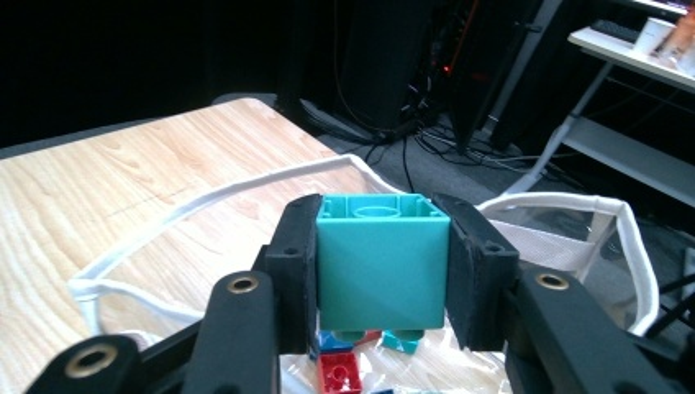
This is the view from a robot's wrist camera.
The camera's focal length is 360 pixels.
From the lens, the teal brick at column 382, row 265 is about 8.7cm away.
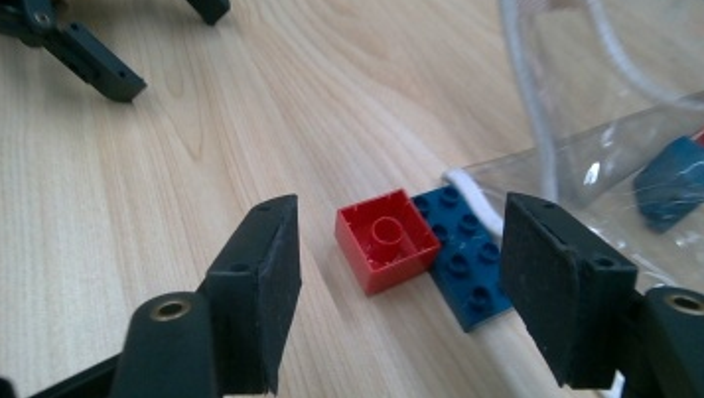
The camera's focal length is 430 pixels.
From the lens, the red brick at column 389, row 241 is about 18.1cm away.
